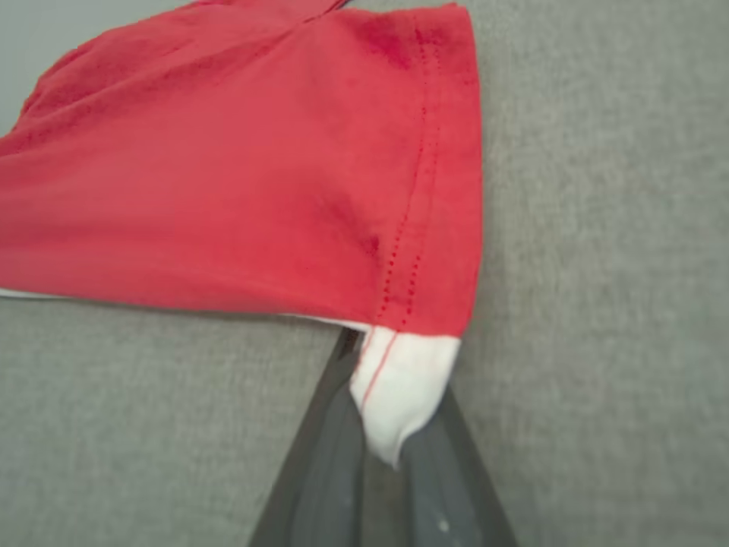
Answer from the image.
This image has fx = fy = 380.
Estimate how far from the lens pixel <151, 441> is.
~4.2 inches
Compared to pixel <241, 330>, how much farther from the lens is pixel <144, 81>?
~2.6 inches
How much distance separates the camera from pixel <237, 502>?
~3.5 inches
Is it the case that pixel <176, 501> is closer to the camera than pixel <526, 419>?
no
